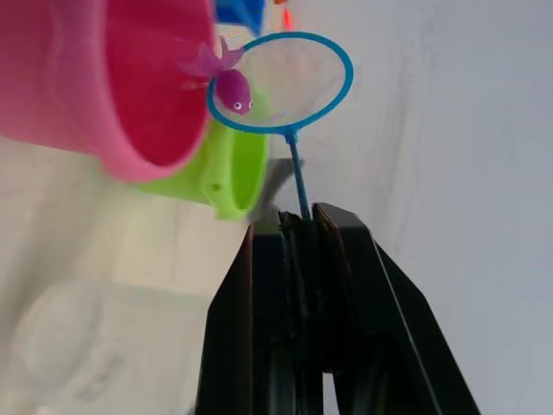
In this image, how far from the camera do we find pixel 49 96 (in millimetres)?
134

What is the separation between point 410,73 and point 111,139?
0.69 meters

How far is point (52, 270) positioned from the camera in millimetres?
244

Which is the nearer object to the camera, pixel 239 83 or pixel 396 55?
pixel 239 83

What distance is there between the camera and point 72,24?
0.12 m

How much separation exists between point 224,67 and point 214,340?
0.541 feet

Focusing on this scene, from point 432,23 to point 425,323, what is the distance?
77.3cm

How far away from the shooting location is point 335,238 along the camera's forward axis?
7.0 centimetres

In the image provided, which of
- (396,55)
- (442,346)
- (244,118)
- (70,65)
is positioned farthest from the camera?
(396,55)

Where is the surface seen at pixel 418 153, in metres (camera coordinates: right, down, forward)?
(0.271, -0.104, 0.717)

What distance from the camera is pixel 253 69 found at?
19.6cm

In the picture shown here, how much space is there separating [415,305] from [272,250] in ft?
0.09

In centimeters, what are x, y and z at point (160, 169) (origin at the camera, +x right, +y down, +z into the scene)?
(-5.8, -1.9, 18.6)

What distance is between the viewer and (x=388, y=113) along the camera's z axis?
2.374 ft

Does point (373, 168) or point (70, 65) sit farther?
point (373, 168)

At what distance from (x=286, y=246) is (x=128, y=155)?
0.11 meters

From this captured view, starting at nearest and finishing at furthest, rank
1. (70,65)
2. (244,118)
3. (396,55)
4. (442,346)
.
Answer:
(442,346) → (70,65) → (244,118) → (396,55)

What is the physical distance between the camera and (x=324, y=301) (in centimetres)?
6.8

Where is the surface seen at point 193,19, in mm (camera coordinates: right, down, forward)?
(-45, -100, 197)

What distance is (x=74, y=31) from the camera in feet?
0.38

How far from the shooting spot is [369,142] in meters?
0.74

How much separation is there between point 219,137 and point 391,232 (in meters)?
0.57

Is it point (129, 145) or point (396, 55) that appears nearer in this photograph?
point (129, 145)
